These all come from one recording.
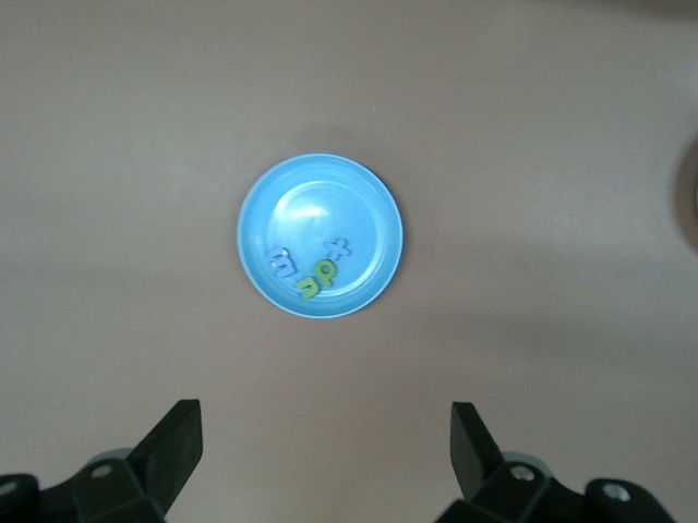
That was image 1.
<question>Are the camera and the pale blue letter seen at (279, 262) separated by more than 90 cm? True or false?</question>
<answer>False</answer>
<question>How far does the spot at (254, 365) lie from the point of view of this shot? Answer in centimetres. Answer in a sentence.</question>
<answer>The spot at (254, 365) sits 56.1 cm from the camera.</answer>
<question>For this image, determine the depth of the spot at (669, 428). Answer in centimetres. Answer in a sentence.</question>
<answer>Judging by eye, the spot at (669, 428) is 54.6 cm from the camera.</answer>
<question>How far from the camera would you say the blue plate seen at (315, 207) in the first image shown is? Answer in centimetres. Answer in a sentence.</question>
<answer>The blue plate seen at (315, 207) in the first image shown appears at a camera distance of 52.7 cm.</answer>
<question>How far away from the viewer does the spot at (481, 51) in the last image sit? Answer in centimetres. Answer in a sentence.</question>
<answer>The range from the camera to the spot at (481, 51) in the last image is 49.9 cm.</answer>
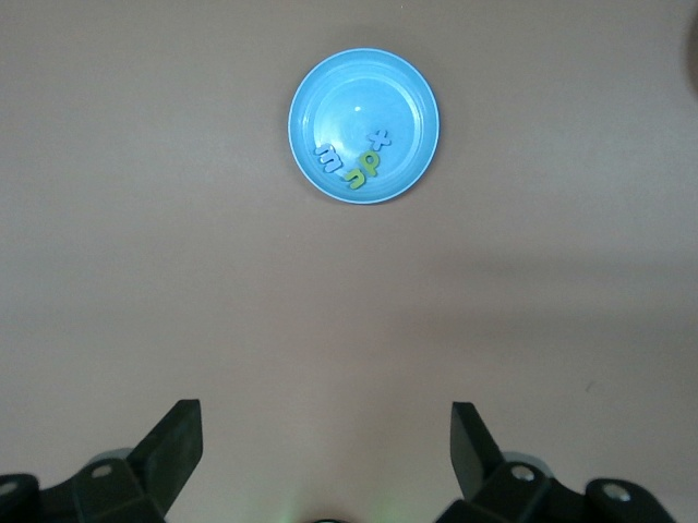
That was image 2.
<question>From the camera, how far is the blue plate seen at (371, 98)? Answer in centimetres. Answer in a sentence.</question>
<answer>The blue plate seen at (371, 98) lies at roughly 57.2 cm from the camera.</answer>
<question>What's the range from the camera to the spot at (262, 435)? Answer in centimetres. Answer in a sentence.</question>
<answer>The spot at (262, 435) appears at a camera distance of 65.8 cm.</answer>
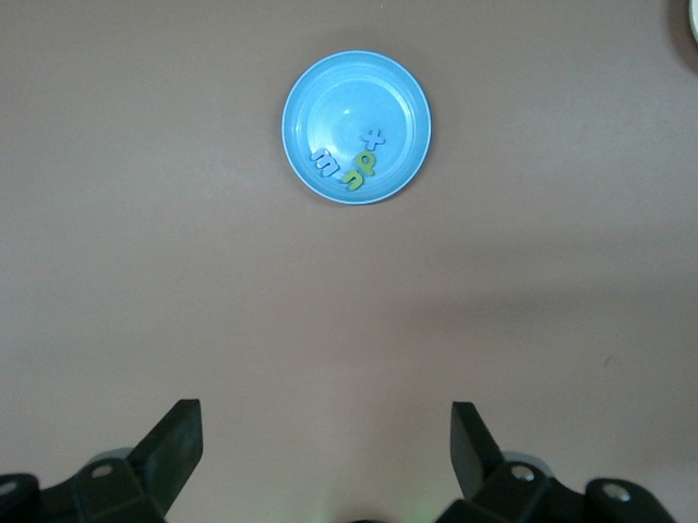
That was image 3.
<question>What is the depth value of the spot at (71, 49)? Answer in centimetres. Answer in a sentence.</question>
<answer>Seen from the camera, the spot at (71, 49) lies at a depth of 58.4 cm.</answer>
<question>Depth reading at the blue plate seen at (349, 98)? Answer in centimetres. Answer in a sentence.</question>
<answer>In camera coordinates, the blue plate seen at (349, 98) has a depth of 57.9 cm.</answer>
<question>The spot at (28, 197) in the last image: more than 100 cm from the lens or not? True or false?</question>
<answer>False</answer>
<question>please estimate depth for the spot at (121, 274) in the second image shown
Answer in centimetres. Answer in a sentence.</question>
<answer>Looking through the camera, the spot at (121, 274) in the second image shown is about 62.7 cm away.</answer>
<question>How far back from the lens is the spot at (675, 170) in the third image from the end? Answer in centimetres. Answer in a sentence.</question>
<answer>The spot at (675, 170) in the third image from the end lies at roughly 50.6 cm from the camera.</answer>
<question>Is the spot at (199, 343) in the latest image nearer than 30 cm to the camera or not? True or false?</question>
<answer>False</answer>
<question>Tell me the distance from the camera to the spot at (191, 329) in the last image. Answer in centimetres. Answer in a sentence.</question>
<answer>The spot at (191, 329) in the last image appears at a camera distance of 64.0 cm.</answer>
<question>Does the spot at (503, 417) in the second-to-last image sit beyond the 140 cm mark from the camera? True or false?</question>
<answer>False</answer>
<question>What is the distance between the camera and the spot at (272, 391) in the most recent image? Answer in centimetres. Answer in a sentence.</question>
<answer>The camera sees the spot at (272, 391) in the most recent image at a depth of 65.1 cm.</answer>
